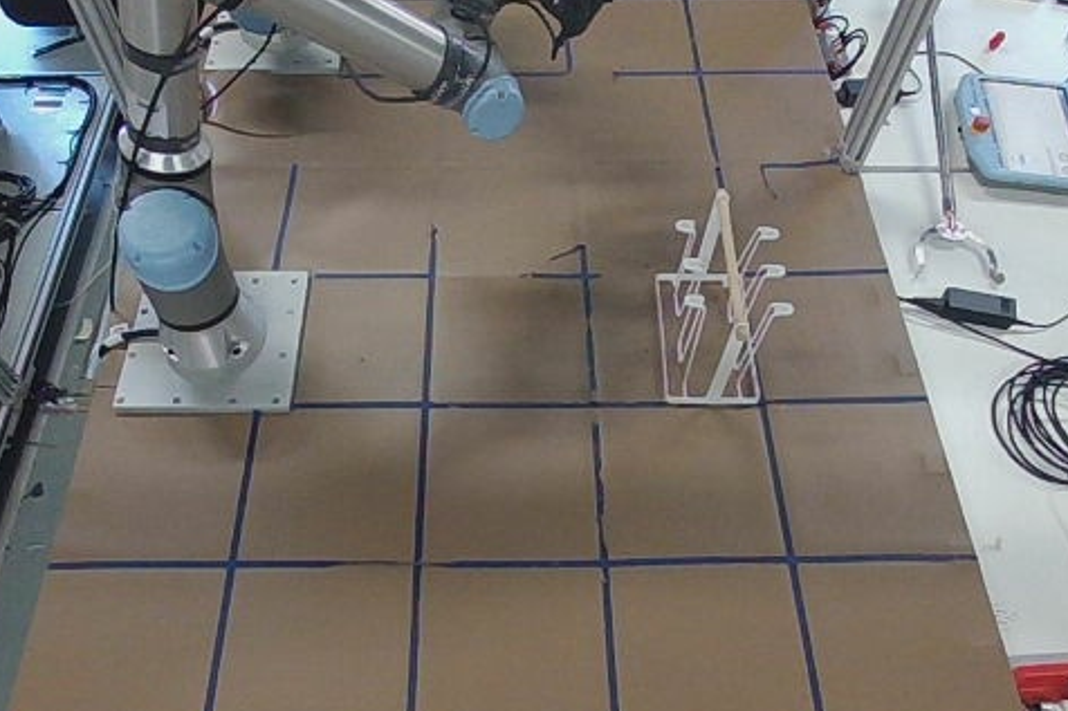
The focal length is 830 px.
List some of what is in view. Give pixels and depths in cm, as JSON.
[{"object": "wooden rack dowel", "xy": [739, 315], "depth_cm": 102.1}, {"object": "white wire cup rack", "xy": [712, 330], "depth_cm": 123.2}, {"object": "black power adapter", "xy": [990, 308], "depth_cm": 133.6}, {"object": "teach pendant", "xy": [1019, 133], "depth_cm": 152.0}]
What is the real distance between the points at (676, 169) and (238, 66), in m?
0.822
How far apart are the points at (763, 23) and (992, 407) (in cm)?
87.5
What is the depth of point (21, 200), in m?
2.284
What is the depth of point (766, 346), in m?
1.221
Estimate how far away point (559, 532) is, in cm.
108.1
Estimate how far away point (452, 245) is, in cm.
132.8
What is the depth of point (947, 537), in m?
1.068
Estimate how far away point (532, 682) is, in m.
0.987
